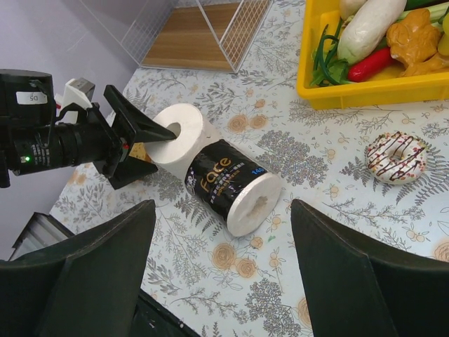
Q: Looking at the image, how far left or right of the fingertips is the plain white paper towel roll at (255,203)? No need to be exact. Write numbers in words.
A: Right: four centimetres
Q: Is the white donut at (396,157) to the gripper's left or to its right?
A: Right
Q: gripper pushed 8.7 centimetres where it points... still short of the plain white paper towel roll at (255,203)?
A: Yes
